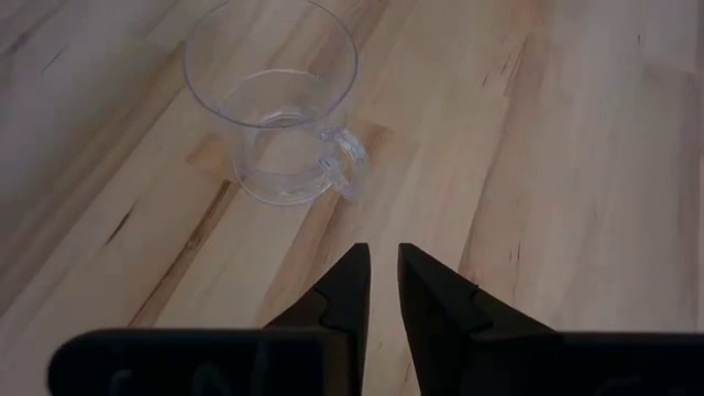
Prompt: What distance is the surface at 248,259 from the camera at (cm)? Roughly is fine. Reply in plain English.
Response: About 20cm from the camera.

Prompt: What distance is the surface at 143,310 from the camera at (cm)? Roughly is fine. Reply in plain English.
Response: About 18cm from the camera.

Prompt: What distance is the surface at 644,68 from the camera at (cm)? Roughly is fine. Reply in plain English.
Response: About 28cm from the camera.

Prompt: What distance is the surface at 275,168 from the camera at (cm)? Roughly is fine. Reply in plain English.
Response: About 22cm from the camera.

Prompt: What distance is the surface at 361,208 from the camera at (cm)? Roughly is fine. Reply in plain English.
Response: About 21cm from the camera.

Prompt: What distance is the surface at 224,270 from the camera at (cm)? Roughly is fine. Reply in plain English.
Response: About 19cm from the camera.

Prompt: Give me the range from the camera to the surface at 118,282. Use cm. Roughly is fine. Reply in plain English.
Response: Close to 19cm.

